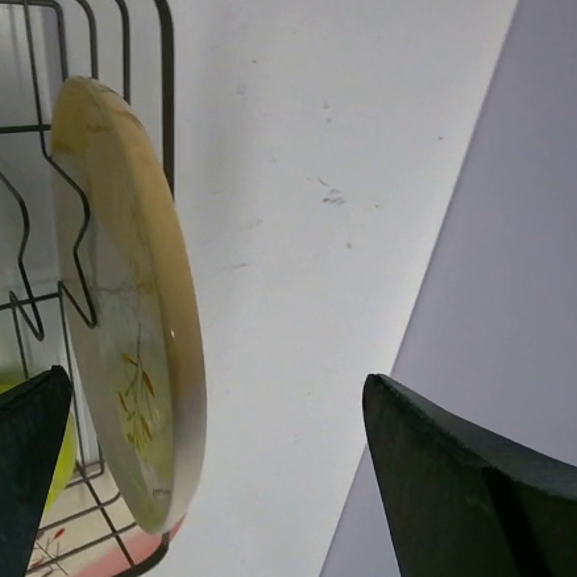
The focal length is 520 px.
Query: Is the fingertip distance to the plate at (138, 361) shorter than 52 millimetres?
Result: No
